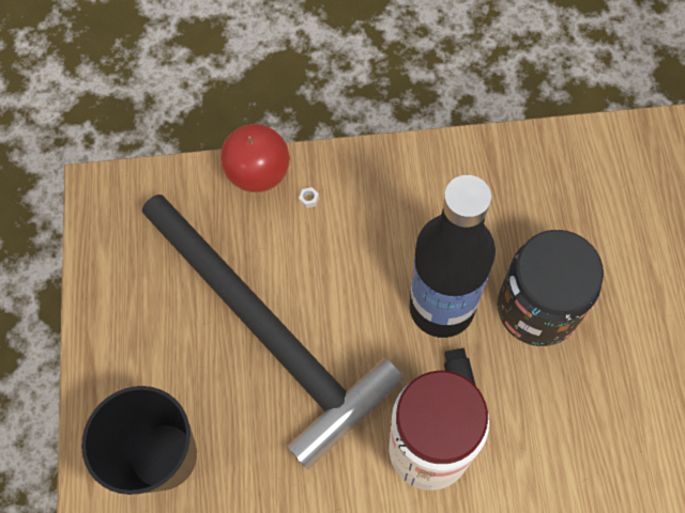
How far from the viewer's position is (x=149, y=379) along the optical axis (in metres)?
0.75

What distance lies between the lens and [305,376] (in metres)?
0.72

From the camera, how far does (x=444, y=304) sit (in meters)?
0.67

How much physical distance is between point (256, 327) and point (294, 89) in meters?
1.07

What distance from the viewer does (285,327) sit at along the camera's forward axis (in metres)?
0.74

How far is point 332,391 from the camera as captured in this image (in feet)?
2.35

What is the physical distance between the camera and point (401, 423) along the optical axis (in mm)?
576

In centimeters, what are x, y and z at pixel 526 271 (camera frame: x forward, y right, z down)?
(66.8, 14.5, 1.2)

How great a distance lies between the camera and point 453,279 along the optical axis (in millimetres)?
621

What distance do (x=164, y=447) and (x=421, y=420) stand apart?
0.26 meters

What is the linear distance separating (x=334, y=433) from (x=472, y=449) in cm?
16.5

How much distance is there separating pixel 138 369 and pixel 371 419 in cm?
20.9

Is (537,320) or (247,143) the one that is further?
(247,143)

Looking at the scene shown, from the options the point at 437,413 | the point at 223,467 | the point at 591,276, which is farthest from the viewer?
the point at 223,467

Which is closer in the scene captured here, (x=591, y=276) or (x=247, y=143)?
(x=591, y=276)

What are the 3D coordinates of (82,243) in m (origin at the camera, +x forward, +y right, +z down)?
(0.802, -0.240, -0.012)

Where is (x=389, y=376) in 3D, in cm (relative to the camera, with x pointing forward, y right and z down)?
(71.8, 3.9, 10.2)

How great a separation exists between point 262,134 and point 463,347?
0.861 feet

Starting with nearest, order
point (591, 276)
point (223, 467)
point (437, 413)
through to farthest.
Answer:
point (437, 413), point (591, 276), point (223, 467)

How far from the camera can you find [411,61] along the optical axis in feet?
5.73

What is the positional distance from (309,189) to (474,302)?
0.21 meters

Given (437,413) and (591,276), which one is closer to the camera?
(437,413)

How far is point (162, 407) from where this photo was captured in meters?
0.69
